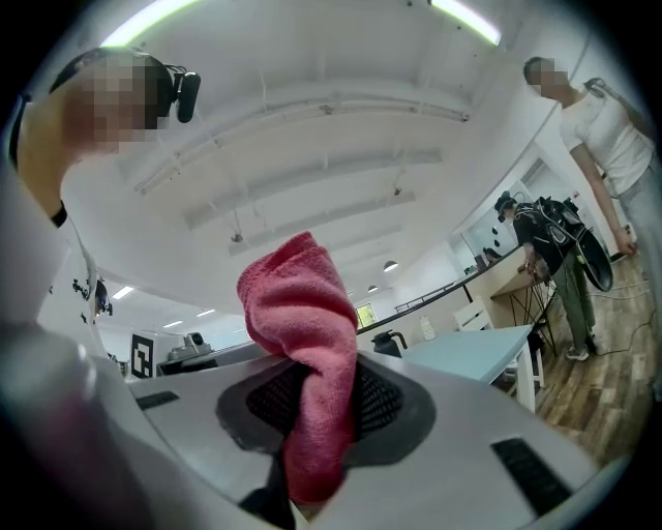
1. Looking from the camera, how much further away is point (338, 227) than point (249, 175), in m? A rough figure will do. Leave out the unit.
2.2
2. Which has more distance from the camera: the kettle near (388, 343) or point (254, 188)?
point (254, 188)
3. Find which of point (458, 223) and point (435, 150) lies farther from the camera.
point (458, 223)
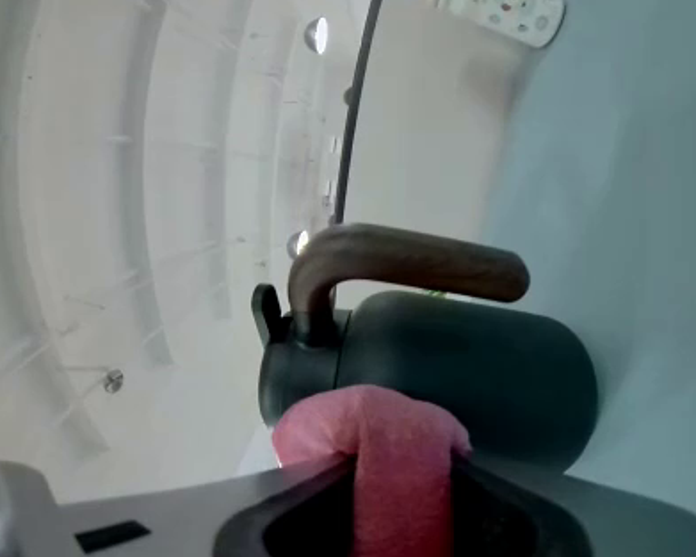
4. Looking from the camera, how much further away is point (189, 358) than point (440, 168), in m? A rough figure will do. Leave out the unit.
3.2
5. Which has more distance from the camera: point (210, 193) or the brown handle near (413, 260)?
point (210, 193)
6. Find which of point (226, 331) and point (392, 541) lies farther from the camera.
point (226, 331)
